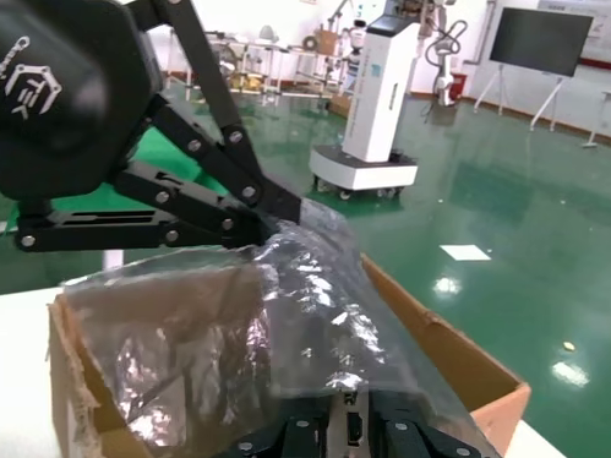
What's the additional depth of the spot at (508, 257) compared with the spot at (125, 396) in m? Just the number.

2.56

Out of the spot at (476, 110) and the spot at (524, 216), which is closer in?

spot at (524, 216)

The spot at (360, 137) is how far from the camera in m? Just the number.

3.19

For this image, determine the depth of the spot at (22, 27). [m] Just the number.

0.15

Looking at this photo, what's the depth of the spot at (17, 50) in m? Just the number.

0.15

